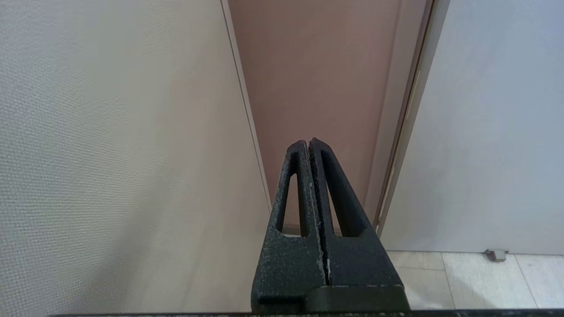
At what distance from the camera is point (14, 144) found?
0.139 m

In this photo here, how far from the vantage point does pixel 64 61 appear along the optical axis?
16.4cm

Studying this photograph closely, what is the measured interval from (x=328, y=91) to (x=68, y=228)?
46.6 centimetres

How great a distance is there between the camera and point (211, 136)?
35.6 cm

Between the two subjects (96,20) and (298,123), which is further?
(298,123)

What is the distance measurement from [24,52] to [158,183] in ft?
0.439

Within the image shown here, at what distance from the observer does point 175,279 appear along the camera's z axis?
0.278 metres

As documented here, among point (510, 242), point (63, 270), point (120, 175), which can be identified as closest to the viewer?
point (63, 270)

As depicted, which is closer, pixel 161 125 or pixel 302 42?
pixel 161 125

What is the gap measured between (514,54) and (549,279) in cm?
66.7

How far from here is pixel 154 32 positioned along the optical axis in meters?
0.244

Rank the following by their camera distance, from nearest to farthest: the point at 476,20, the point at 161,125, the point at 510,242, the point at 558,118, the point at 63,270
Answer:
the point at 63,270 < the point at 161,125 < the point at 476,20 < the point at 558,118 < the point at 510,242

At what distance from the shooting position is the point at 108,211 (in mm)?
197

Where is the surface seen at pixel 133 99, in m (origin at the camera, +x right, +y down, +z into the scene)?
(-0.115, -0.050, 0.220)

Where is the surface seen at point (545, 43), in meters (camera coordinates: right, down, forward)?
(0.353, -0.160, 0.374)

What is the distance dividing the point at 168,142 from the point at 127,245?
0.322 ft

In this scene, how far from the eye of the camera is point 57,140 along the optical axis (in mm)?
161

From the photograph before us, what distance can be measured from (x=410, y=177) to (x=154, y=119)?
1.634 feet

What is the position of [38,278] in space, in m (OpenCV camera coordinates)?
(-0.130, 0.062, 0.151)

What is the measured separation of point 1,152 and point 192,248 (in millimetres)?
205

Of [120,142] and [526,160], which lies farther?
[526,160]

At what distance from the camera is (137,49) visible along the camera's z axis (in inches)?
8.81

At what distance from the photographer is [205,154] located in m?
0.340
